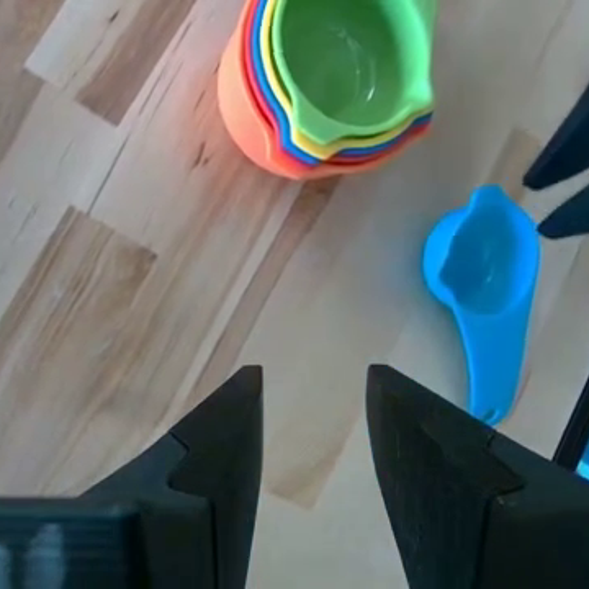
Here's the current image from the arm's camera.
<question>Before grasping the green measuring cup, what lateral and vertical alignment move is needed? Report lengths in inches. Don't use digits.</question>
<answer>Right one inch and up three inches.</answer>
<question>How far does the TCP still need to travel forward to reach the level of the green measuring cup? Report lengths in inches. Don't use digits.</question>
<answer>Six inches.</answer>
